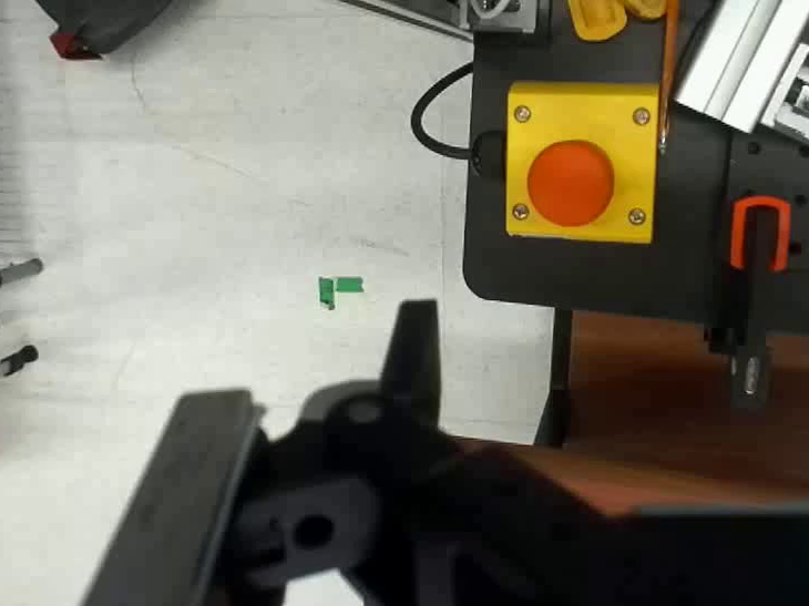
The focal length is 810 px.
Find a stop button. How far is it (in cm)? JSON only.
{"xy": [572, 183], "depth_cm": 35.5}
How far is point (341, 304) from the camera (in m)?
1.265
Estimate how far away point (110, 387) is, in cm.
138.1
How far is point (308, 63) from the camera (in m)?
1.211
